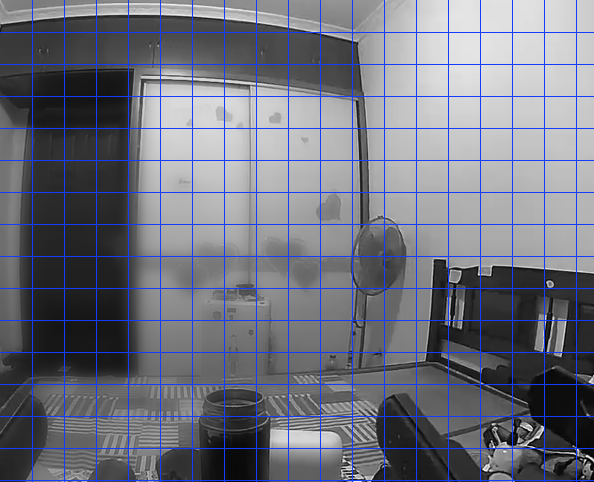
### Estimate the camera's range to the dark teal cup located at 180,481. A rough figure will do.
0.4m from the camera.

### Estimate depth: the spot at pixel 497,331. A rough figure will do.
1.5m or so.

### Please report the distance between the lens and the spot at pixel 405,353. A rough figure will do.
2.2m, roughly.

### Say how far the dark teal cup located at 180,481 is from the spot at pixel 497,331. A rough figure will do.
roughly 1.5m

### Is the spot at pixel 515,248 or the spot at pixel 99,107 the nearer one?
The spot at pixel 515,248 sits closer.

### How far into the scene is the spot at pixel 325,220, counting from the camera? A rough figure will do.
The spot at pixel 325,220 sits about 2.6m away.

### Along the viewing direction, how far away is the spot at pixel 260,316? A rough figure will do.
It's roughly 2.1m from the lens.

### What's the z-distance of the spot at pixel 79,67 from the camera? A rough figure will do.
It's 2.1m away.

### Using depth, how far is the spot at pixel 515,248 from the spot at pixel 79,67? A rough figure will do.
roughly 2.6m

